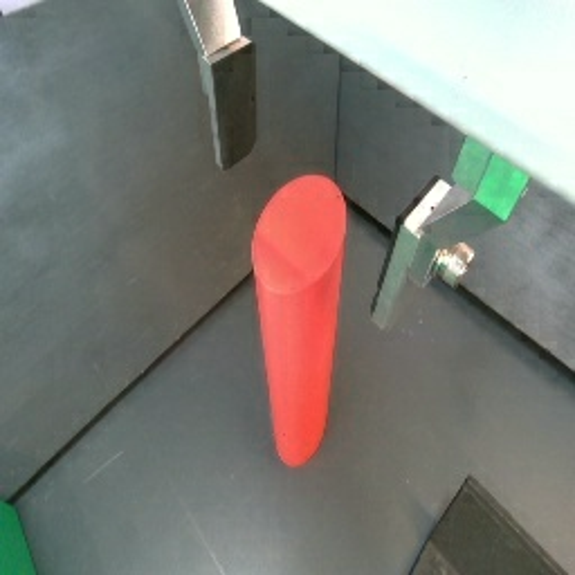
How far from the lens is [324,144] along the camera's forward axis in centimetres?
36.1

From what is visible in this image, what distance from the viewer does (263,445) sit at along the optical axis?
25.6 cm

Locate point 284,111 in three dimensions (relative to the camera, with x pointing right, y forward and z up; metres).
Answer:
(0.003, 0.337, 0.129)

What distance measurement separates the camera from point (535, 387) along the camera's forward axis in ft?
0.871

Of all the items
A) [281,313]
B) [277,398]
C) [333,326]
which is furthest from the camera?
[277,398]

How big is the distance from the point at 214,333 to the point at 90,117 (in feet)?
0.512

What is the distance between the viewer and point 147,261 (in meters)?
0.279

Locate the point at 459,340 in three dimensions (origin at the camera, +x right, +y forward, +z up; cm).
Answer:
(14.7, 28.8, -3.1)

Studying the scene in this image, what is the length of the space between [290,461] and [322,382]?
0.077 meters

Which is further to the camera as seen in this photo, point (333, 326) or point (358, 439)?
point (358, 439)

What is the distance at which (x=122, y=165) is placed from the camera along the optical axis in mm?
269

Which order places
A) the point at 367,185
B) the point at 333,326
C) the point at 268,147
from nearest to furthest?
the point at 333,326, the point at 268,147, the point at 367,185

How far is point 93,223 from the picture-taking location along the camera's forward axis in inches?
10.25

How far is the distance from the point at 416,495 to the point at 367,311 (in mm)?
116

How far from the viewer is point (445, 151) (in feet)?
1.022

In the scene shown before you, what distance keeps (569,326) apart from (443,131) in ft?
0.507

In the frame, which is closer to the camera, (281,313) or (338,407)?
(281,313)

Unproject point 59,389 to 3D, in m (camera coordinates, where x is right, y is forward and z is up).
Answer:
(-0.160, 0.252, -0.054)

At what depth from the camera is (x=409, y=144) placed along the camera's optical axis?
329 mm

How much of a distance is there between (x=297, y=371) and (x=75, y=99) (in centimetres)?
22.4

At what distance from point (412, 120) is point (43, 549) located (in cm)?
38.7

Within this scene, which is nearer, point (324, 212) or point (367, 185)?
point (324, 212)

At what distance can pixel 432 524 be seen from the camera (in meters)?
0.226
